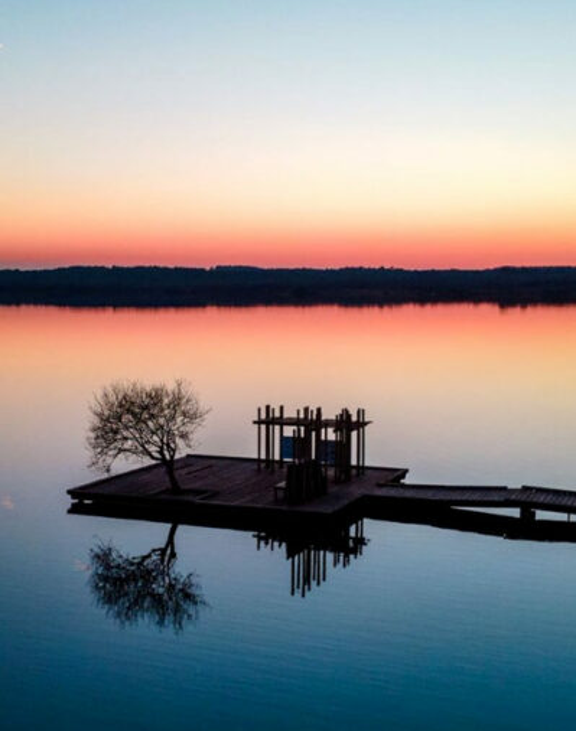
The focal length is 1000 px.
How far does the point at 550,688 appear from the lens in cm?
2045

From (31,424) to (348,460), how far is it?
2757 cm

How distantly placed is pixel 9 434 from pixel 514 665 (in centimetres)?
4026

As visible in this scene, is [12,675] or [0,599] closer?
[12,675]

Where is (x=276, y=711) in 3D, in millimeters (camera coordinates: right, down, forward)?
(-220, 6745, 19165)

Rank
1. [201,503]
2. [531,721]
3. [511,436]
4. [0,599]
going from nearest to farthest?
1. [531,721]
2. [0,599]
3. [201,503]
4. [511,436]

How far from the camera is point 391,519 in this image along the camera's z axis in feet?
118

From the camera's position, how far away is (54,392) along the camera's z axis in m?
74.8

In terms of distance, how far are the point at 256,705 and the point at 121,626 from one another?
6221mm

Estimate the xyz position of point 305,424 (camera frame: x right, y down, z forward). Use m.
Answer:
(0.64, 2.22, 37.42)

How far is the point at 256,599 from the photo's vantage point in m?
26.7

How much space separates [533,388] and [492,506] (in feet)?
149

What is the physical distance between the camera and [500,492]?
36181 millimetres

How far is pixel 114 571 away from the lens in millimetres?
29671

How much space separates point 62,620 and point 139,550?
7.59 meters

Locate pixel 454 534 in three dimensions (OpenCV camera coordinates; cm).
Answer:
(567, 578, 3421)

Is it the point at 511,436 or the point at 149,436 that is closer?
the point at 149,436

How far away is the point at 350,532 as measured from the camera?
3419 centimetres

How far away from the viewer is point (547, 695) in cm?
2006

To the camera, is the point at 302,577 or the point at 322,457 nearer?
the point at 302,577

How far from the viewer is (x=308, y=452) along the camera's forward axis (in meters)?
36.1

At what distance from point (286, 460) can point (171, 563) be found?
13151 mm

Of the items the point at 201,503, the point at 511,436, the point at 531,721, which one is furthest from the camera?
the point at 511,436
